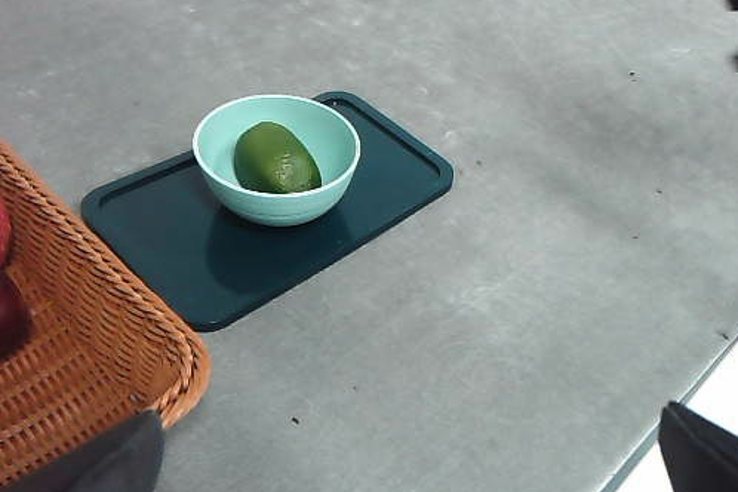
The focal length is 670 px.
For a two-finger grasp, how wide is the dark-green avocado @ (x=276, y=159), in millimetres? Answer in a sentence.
To fit around the dark-green avocado @ (x=276, y=159), the fingers should spread 59 millimetres.
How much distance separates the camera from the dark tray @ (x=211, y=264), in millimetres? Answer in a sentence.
The dark tray @ (x=211, y=264) sits 488 millimetres from the camera.
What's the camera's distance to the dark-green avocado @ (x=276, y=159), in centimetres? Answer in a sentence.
Seen from the camera, the dark-green avocado @ (x=276, y=159) lies at a depth of 50.5 centimetres.
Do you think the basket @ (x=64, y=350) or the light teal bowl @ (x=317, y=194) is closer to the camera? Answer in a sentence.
Looking at the basket @ (x=64, y=350) and the light teal bowl @ (x=317, y=194), what sits nearer the lens is the basket.
